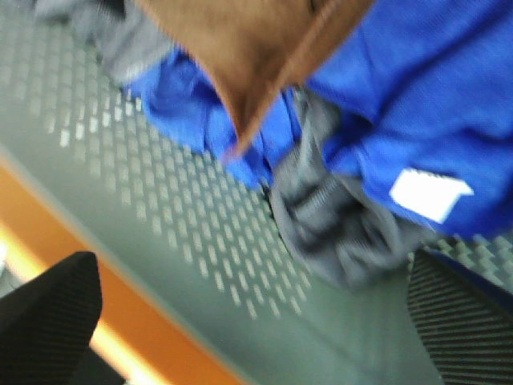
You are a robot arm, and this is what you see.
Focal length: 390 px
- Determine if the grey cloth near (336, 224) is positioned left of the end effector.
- no
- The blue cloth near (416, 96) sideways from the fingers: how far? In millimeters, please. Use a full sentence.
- The left-right offset of the blue cloth near (416, 96) with respect to the end effector is 82 mm to the right.
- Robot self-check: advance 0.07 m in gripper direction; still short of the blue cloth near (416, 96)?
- yes
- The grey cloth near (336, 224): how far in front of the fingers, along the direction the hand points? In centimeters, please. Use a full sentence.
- Measured along the approach axis, the fingertips are short of the grey cloth near (336, 224) by 11.4 cm.
